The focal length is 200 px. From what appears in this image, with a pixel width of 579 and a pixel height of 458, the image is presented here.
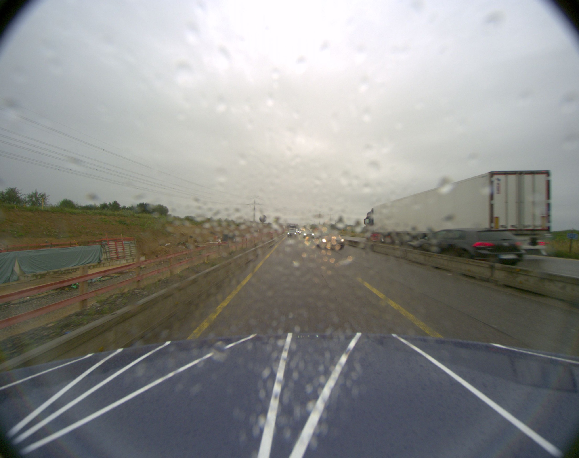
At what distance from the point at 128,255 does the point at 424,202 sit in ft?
139

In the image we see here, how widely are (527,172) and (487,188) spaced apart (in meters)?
1.69

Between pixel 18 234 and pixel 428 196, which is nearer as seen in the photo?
pixel 428 196

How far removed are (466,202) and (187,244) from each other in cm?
4721

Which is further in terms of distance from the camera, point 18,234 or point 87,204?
point 87,204

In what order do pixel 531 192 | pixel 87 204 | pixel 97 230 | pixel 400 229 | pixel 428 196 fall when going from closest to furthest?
pixel 531 192, pixel 428 196, pixel 400 229, pixel 97 230, pixel 87 204

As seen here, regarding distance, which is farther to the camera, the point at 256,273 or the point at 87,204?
the point at 87,204

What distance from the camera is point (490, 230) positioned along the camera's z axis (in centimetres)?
942

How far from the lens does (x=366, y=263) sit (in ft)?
30.3

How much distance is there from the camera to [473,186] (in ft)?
33.8

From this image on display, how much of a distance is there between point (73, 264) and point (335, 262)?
34.0 m

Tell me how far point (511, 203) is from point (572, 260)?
454 centimetres

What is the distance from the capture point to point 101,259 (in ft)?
96.5

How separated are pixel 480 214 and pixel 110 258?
42647 millimetres

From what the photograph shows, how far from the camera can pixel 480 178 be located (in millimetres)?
9891

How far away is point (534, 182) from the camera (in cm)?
775

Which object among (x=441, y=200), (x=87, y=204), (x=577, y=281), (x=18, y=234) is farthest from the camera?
(x=87, y=204)

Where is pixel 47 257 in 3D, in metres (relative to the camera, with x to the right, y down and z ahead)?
(-28.07, 3.05, 23.46)

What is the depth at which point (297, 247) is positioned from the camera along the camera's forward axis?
1786cm

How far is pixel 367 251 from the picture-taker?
545 inches

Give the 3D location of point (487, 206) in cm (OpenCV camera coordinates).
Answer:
(922, -116, 952)

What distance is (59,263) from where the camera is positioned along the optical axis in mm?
24470

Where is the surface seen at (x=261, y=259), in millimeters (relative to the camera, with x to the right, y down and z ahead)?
(-1622, 1589, 11471)
